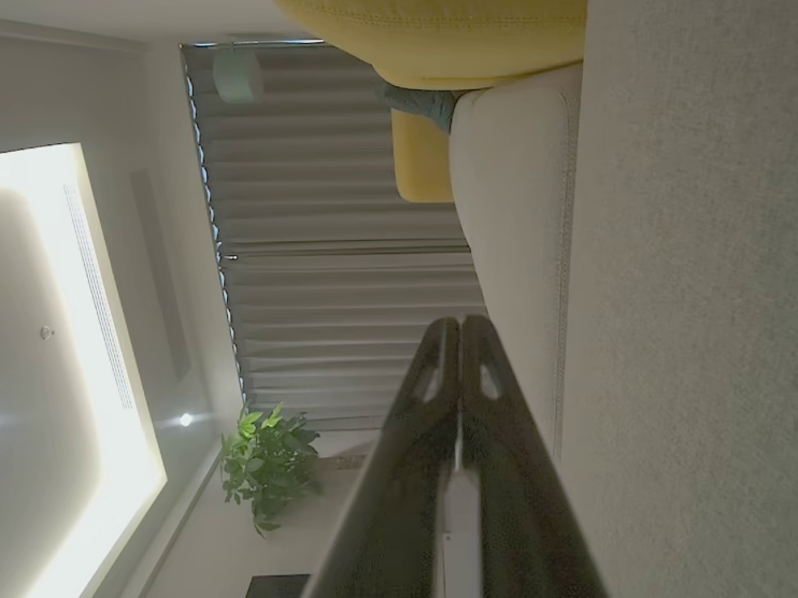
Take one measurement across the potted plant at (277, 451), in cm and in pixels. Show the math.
Real span ~ 72.0 cm
Edge pixels: (226, 496), (306, 428)
Span in the image = sqrt((306 - 226)**2 + (496 - 428)**2) = 105 px
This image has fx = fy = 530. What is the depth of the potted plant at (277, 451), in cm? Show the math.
Distance = focal length * real span / span in the image = 530 * 72.0 / 105 = 363.4 cm
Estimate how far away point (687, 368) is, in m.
0.226
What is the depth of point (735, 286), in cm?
19.2
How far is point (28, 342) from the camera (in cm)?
238.1
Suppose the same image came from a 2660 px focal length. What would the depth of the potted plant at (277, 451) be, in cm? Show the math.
Distance = focal length * real span / span in the image = 2660 * 72.0 / 105 = 1824.0 cm
